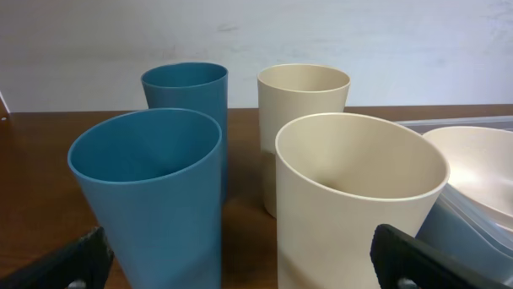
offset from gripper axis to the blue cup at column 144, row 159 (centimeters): left: 7.5, down: 3.1
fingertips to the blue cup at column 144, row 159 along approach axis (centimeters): 11.1
